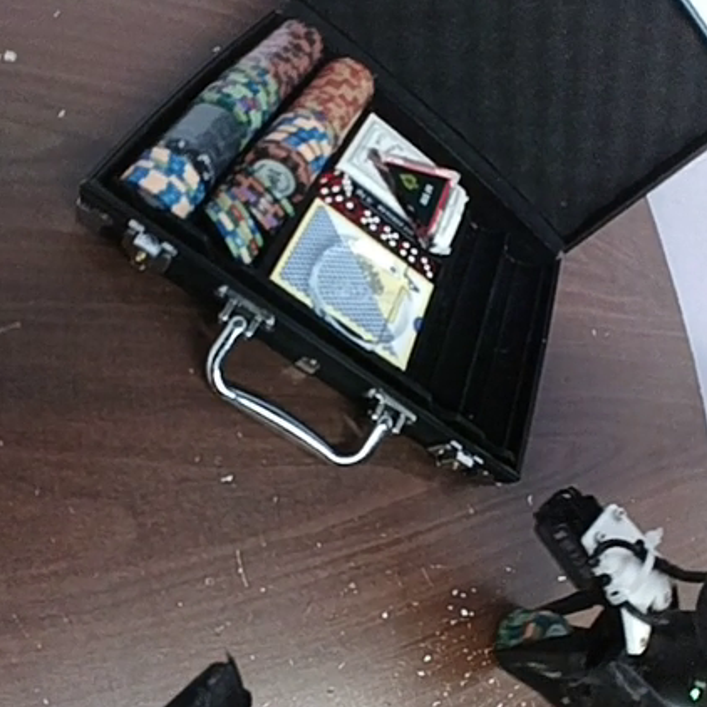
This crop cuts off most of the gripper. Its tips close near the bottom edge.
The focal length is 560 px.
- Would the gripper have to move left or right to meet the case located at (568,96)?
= right
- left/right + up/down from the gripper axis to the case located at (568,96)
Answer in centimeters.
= right: 10.8, then up: 14.4
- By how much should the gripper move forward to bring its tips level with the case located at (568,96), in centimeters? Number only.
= 35.6
